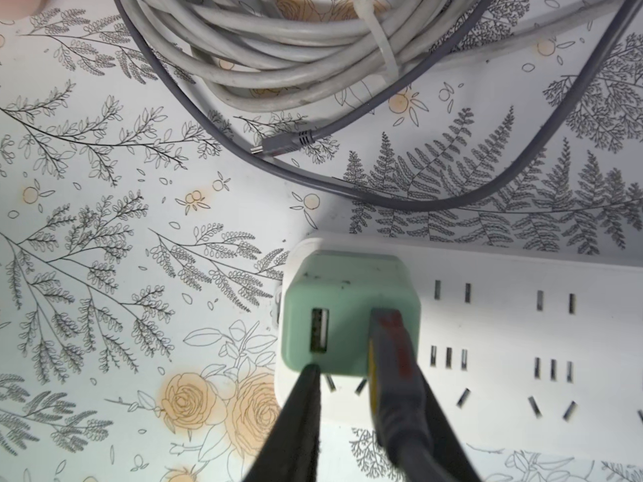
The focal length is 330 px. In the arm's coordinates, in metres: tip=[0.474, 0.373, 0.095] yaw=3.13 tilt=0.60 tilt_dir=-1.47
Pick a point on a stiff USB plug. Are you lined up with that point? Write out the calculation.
Stiff USB plug: at (390, 356)
Going straight down, the gripper lands at: (357, 382)
Error right in the picture ~ 0.009 m
Error up in the picture ~ 0.013 m
Picture right, in the arm's axes = (cos(yaw), sin(yaw)) = (cos(3.13), sin(3.13)) = (-1.000, 0.012)
Picture up, in the arm's axes = (-sin(yaw), cos(yaw)) = (-0.012, -1.000)
Move = error right * picture right + error up * picture up = 0.009 * (-1.000, 0.012) + 0.013 * (-0.012, -1.000) = (-0.009, -0.013) m
Goal = tip + move = (0.474, 0.373) + (-0.009, -0.013) = (0.465, 0.360) m
Distance to move = sqrt((-0.009)**2 + (-0.013)**2) = 0.016 m
Lined up (within 0.02 m)? 0.016 < 0.02, so yes
